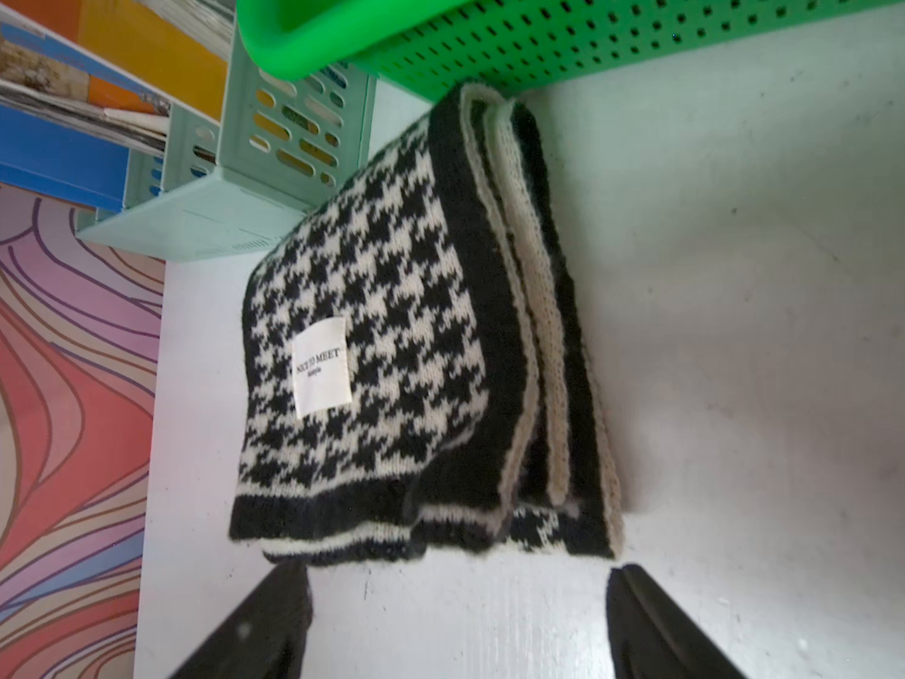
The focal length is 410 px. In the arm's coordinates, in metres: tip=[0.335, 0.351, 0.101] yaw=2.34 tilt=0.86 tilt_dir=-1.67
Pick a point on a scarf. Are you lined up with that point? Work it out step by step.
Scarf: pixel (407, 345)
Going straight down, the gripper lands at: (574, 534)
Offset right in the image ≈ -0.068 m
Offset up in the image ≈ 0.067 m
Image right, in the arm's axes = (cos(yaw), sin(yaw)) = (cos(2.34), sin(2.34)) = (-0.696, 0.718)
Image up, in the arm's axes = (-sin(yaw), cos(yaw)) = (-0.718, -0.696)
Move = offset right · image right + offset up · image up = -0.068 · (-0.696, 0.718) + 0.067 · (-0.718, -0.696) = (-0.001, -0.095) m
Goal = tip + move = (0.335, 0.351) + (-0.001, -0.095) = (0.334, 0.256) m
Length of the move = √((-0.001)² + (-0.095)²) = 0.095 m
Lined up (within 0.02 m)? 0.095 ≥ 0.02, so no
